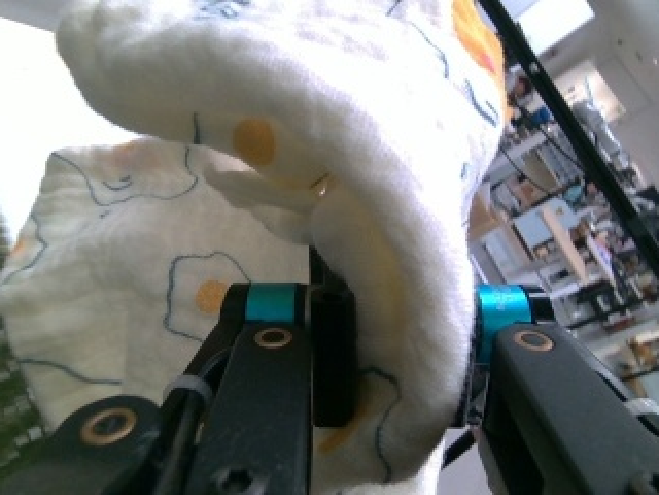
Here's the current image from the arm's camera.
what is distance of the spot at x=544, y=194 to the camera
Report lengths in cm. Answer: 437.6cm
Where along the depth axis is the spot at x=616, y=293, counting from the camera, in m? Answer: 4.158m
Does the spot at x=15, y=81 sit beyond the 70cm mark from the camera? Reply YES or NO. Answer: NO
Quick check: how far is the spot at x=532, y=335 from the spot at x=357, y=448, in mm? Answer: 38mm
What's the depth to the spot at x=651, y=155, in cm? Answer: 410.4cm
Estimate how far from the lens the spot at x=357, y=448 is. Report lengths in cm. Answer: 8.4cm
